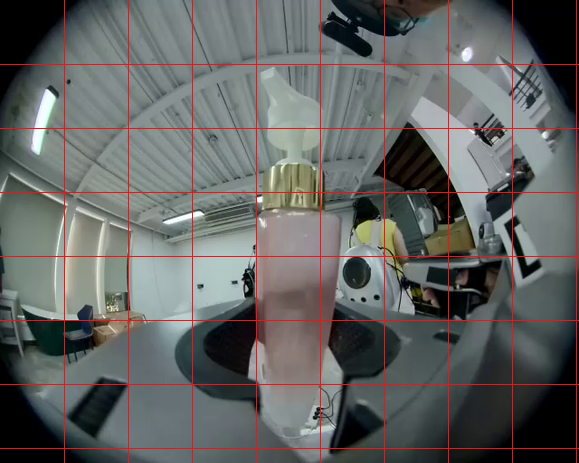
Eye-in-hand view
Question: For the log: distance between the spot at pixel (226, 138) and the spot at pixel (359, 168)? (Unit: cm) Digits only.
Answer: 243

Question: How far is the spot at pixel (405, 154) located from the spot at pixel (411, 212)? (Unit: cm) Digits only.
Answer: 118

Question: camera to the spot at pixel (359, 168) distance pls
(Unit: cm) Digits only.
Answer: 241

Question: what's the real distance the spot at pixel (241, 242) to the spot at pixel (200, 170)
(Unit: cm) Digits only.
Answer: 234

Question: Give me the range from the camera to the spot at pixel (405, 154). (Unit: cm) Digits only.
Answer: 202

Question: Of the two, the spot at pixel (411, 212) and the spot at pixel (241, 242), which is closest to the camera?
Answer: spot at pixel (411, 212)

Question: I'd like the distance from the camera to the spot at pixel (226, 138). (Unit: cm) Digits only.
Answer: 160

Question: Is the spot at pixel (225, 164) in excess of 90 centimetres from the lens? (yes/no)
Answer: yes

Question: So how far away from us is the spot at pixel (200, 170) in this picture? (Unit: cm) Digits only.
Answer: 201

